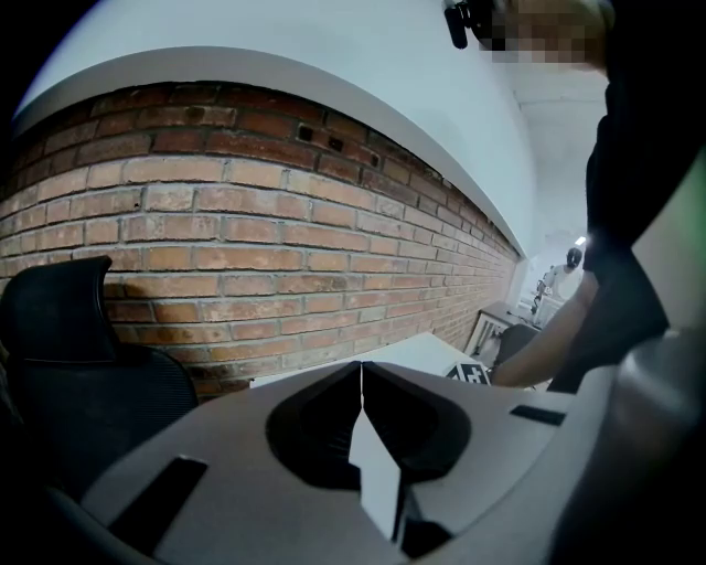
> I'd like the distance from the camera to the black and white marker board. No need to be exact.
254 millimeters.
